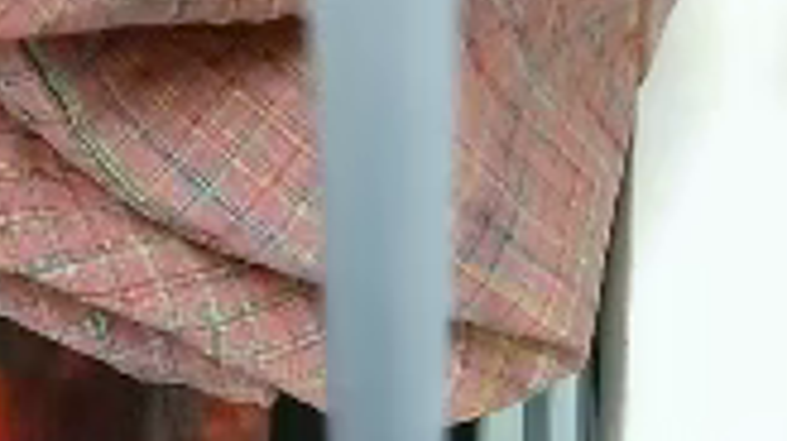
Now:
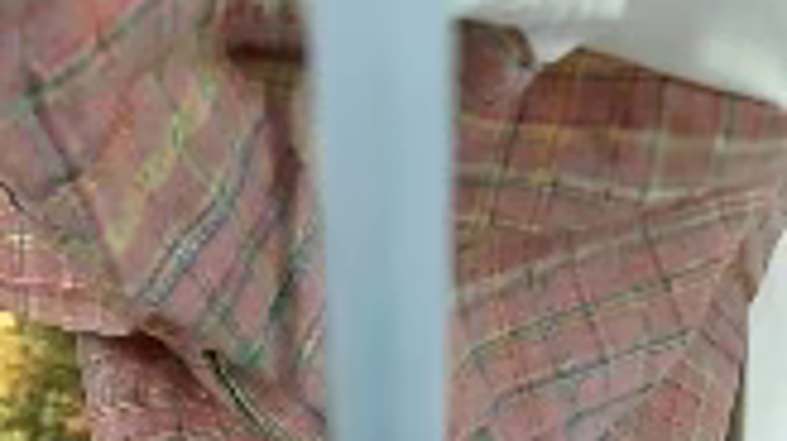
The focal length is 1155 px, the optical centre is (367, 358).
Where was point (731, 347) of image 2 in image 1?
[619, 134]
